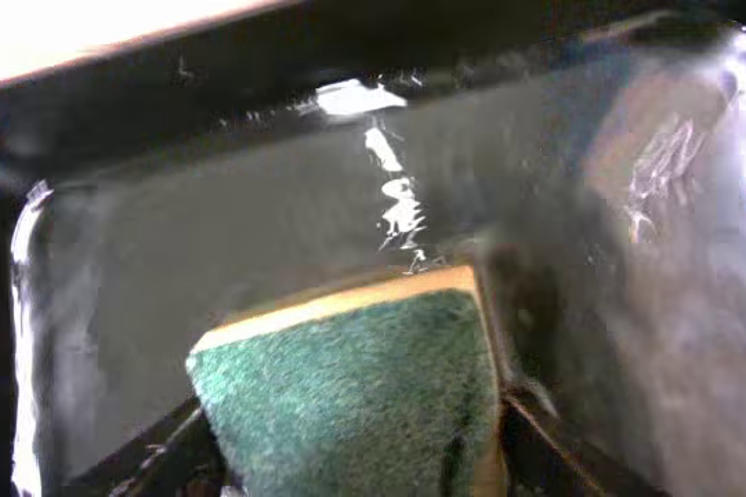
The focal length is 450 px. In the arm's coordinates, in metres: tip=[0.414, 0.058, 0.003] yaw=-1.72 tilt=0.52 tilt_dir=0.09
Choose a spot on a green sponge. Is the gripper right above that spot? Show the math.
Green sponge: pixel (351, 373)
Going straight down, the gripper lands at: (358, 411)
Gap right in the picture ≈ 0.000 m
Gap up in the picture ≈ 0.011 m
Picture right, in the arm's axes = (cos(yaw), sin(yaw)) = (cos(-1.72), sin(-1.72)) = (-0.149, -0.989)
Picture up, in the arm's axes = (-sin(yaw), cos(yaw)) = (0.989, -0.149)
Move = gap right * picture right + gap up * picture up = 0.000 * (-0.149, -0.989) + 0.011 * (0.989, -0.149) = (0.011, -0.002) m
Target = tip + move = (0.414, 0.058) + (0.011, -0.002) = (0.425, 0.056) m
Length of the move = sqrt(0.011^2 + (-0.002)^2) = 0.011 m
Lined up (within 0.02 m)? 0.011 < 0.02, so yes
